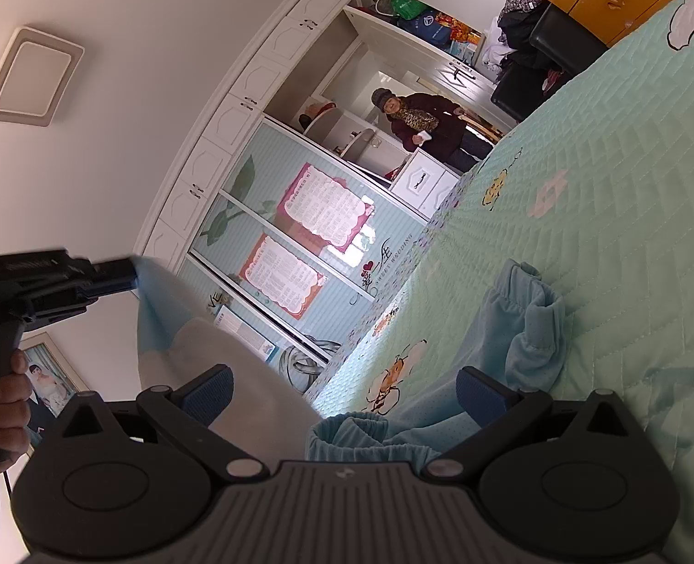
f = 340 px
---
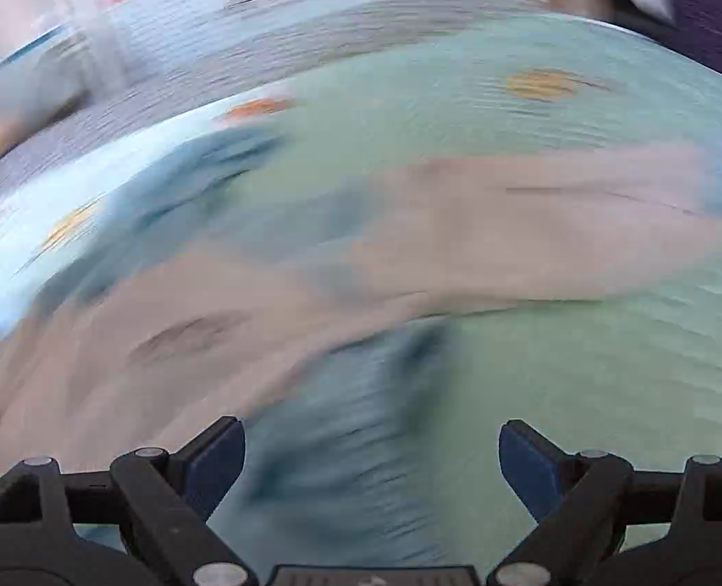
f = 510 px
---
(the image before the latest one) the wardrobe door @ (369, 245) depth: 2.54 metres
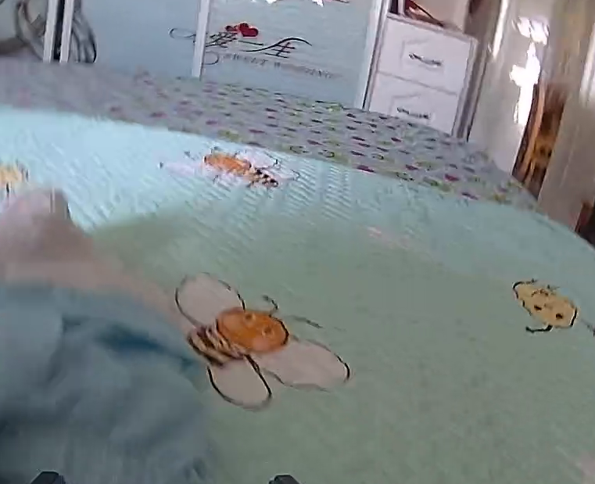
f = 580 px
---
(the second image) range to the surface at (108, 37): 2.12 metres
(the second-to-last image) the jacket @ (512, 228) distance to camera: 0.31 metres
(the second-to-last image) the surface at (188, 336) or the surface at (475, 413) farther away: the surface at (188, 336)
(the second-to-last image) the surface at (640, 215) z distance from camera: 0.28 metres
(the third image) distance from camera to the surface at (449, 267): 0.51 metres
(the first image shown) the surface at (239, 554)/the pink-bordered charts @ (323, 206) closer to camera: the surface at (239, 554)
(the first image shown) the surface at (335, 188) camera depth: 2.50 metres
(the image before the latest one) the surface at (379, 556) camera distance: 0.17 metres
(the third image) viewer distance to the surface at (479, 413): 0.31 metres
